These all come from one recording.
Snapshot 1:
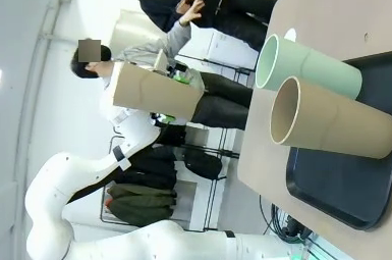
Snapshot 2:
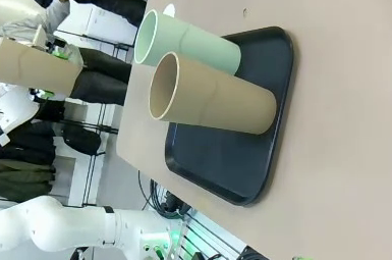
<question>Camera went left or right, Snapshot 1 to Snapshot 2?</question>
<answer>Right</answer>
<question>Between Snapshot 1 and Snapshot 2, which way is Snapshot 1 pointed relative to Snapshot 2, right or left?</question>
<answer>Left</answer>
